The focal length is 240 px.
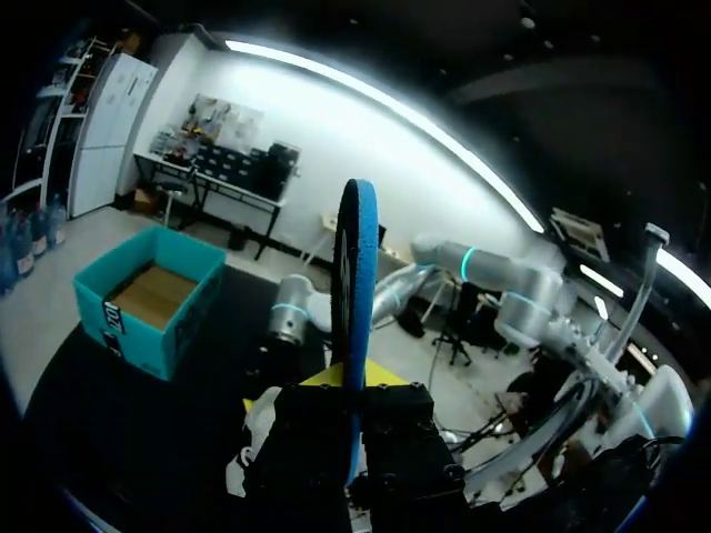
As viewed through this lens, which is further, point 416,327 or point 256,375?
point 416,327

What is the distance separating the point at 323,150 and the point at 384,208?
3.727ft

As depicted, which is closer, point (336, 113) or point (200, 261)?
point (200, 261)

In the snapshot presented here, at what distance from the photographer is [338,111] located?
8.225 ft

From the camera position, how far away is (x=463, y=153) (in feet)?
8.893

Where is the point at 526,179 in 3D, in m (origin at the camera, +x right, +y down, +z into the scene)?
(2.803, -1.537, 2.903)

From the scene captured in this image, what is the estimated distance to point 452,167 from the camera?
120.31 inches

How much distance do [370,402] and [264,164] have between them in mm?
2816

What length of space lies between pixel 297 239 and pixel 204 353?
2757 mm

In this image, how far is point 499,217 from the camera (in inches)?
138.49

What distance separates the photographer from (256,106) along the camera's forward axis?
227.7cm

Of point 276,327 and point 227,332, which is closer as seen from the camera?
point 276,327

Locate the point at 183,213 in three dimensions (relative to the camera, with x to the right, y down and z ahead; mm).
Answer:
(-2471, -842, 2629)

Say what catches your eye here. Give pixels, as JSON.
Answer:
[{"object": "insole", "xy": [353, 279]}]

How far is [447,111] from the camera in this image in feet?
7.966

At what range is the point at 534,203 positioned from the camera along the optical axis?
312.0 centimetres

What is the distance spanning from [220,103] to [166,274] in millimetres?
3019

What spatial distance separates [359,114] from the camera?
256.8 cm
